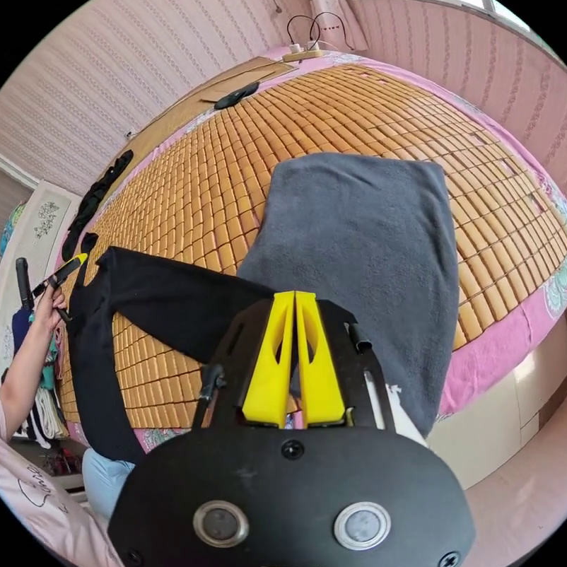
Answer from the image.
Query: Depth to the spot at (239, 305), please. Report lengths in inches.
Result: Approx. 8.7 in
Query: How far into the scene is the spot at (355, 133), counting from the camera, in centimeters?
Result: Approx. 26.1 cm
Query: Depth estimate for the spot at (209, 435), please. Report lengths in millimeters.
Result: Approx. 44 mm
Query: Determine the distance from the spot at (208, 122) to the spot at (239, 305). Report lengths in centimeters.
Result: Approx. 61.3 cm
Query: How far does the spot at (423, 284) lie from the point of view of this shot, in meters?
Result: Approx. 0.158 m
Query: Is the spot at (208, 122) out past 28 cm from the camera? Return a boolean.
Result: True
